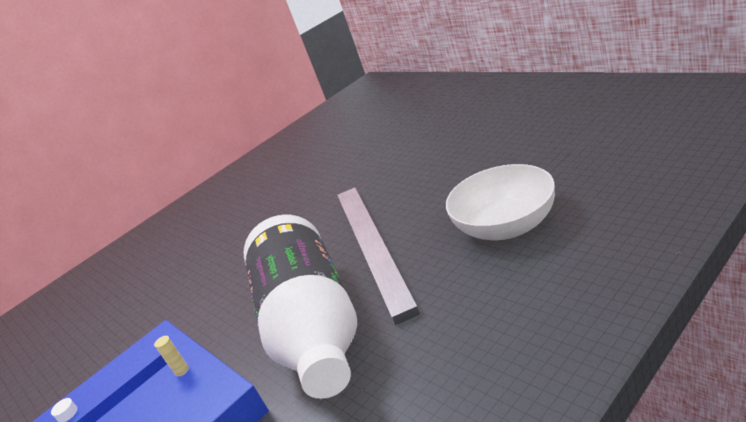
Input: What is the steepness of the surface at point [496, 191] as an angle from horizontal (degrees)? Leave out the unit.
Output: 47
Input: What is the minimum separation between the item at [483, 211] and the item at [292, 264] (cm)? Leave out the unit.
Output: 9.8
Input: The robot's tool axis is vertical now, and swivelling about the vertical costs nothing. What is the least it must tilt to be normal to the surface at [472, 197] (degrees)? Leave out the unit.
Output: 54
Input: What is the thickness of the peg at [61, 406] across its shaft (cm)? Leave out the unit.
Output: 1.4
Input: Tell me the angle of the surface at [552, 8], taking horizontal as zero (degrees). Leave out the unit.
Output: 90
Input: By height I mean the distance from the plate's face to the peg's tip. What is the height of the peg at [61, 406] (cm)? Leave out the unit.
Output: 0.8
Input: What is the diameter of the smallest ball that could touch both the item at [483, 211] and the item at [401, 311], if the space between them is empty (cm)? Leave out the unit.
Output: 5.6
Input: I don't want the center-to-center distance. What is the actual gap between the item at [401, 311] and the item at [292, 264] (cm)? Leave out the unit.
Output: 2.6
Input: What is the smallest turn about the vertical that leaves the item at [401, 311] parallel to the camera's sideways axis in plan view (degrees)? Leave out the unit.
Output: 76
